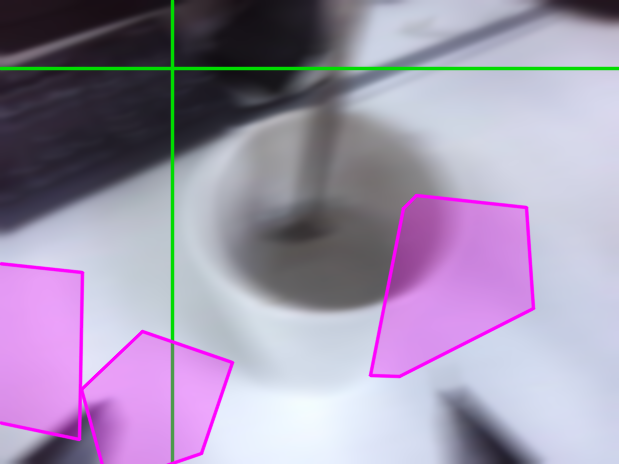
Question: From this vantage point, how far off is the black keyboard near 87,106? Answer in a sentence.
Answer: The camera is 301 mm from the black keyboard near 87,106.

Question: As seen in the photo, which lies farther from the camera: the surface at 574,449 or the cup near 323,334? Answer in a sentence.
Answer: That's the surface at 574,449.

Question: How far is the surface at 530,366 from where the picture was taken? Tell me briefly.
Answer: 236 mm.

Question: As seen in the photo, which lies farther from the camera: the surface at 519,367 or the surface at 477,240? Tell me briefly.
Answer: Farther: the surface at 477,240

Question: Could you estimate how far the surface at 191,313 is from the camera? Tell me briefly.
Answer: Looks like 249 mm.

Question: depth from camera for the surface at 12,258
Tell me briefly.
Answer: Close to 266 mm.

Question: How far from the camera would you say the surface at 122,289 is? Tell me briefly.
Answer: 257 mm.

